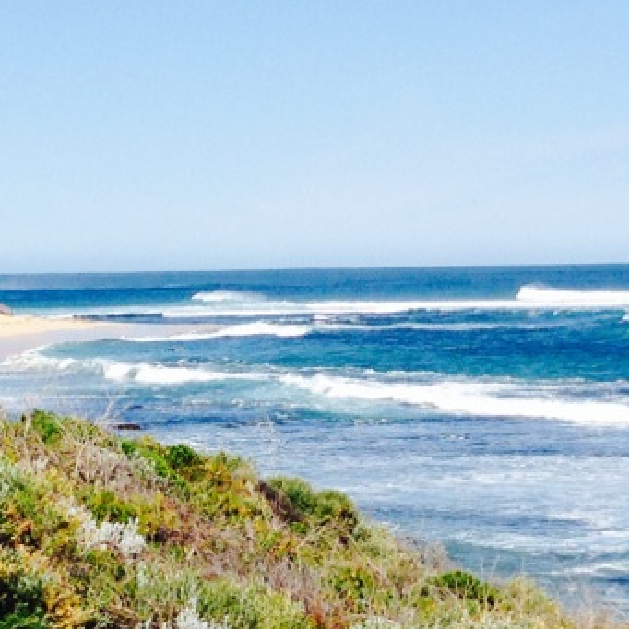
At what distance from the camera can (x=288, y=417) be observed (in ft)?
95.7

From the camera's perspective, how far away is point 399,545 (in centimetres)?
1254

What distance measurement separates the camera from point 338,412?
98.7 ft

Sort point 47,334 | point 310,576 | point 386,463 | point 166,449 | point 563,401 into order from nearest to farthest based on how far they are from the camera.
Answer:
point 310,576
point 166,449
point 386,463
point 563,401
point 47,334

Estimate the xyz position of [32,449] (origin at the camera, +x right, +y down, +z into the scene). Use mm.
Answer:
(-2627, 1255, 9594)

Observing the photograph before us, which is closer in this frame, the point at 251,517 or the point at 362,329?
the point at 251,517

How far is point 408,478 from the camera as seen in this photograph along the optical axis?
19.9 meters

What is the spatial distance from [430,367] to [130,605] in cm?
3852

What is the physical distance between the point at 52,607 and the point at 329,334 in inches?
2330

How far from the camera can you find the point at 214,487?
11334mm

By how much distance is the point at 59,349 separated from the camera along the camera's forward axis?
51.3 meters

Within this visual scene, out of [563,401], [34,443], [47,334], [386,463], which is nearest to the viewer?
[34,443]

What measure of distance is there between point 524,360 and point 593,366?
3.48 metres

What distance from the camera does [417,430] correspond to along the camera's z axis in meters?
26.5

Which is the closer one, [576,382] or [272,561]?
[272,561]

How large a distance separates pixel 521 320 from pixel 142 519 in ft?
226

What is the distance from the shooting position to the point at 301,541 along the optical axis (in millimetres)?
10232

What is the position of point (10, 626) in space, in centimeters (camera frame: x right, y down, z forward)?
(-134, 137, 450)

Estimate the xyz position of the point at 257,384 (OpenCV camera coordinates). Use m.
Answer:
(-2.04, 2.51, 37.13)

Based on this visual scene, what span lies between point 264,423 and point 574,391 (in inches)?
483

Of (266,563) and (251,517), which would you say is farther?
(251,517)

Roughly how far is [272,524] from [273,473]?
30.6 ft

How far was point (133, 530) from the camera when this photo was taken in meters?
7.08
